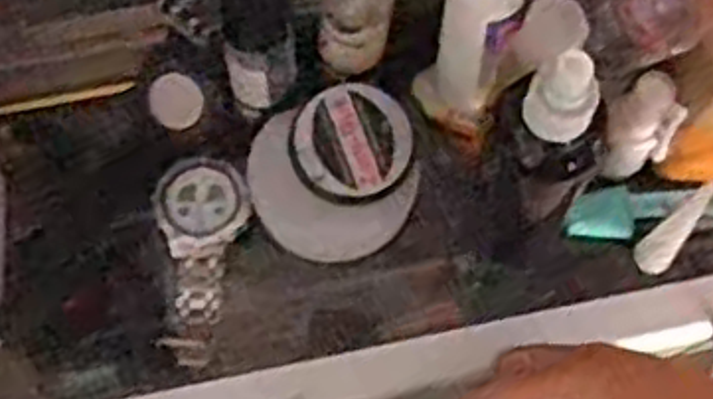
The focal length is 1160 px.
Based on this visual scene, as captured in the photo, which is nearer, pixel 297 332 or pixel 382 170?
pixel 382 170

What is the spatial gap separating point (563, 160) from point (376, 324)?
28.9 cm

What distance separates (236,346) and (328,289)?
0.071 metres

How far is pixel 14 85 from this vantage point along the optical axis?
60.2 centimetres

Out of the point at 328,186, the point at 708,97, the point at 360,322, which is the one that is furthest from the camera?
the point at 360,322

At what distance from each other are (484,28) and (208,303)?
188 mm

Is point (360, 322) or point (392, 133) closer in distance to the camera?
point (392, 133)

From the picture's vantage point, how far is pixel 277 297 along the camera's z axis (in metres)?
0.748

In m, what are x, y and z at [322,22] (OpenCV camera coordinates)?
(-0.017, -0.088, 0.578)

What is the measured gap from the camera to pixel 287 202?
0.577m

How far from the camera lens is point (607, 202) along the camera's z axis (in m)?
0.581

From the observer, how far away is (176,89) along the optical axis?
0.581 m

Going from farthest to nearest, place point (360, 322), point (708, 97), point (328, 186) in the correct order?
point (360, 322) → point (328, 186) → point (708, 97)

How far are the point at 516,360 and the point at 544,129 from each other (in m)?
0.112

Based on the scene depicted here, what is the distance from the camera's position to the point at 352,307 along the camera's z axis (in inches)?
29.17

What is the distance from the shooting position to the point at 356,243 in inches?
22.82

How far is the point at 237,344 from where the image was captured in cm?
74.9

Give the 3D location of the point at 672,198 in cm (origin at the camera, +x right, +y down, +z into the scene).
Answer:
(16.0, 0.0, 58.3)

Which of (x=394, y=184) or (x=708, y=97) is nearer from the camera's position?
(x=708, y=97)

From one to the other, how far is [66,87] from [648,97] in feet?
0.967

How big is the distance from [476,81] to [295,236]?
0.119 metres

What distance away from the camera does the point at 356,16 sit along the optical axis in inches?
21.83

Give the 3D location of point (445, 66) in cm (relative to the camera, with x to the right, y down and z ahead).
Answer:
(4.6, -6.8, 59.3)
